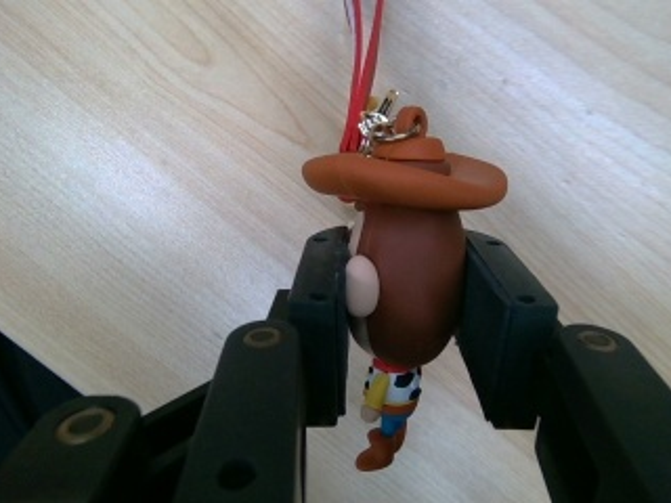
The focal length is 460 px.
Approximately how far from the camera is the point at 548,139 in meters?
0.164

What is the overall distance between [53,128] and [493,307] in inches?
7.03

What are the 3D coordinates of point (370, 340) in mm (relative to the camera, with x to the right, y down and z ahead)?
(7, 18, 94)

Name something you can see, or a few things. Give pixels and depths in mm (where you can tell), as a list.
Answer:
- small cowboy figure charm (403, 275): 89 mm
- red cord (368, 63)

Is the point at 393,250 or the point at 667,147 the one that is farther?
the point at 667,147

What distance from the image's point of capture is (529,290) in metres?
0.077

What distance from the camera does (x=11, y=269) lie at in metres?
0.186

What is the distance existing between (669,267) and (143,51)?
8.45 inches

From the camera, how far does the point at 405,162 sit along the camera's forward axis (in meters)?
0.089

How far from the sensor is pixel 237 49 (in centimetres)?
17.2

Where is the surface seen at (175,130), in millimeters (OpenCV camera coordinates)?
(-60, -46, 176)

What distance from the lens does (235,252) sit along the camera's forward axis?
177 millimetres

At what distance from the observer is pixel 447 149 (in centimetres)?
16.8

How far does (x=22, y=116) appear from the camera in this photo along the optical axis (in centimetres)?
18.1

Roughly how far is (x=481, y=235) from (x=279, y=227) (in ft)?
0.293

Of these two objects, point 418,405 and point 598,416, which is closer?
point 598,416

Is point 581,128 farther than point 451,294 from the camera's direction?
Yes

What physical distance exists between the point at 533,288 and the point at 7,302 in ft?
0.649
